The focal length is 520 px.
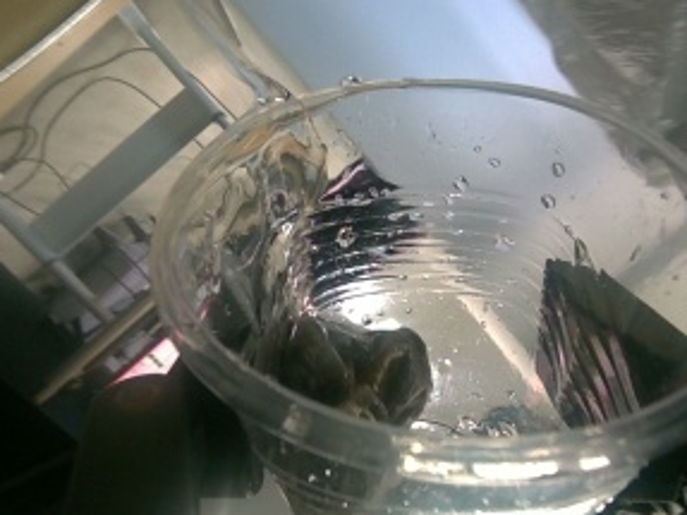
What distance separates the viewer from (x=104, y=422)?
66mm

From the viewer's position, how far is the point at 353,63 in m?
1.71

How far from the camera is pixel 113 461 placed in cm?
6.1

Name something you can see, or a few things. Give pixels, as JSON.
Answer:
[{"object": "clear plastic cup", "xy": [463, 329]}]

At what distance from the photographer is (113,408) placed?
6.8cm

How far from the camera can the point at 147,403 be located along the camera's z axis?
6.9 centimetres
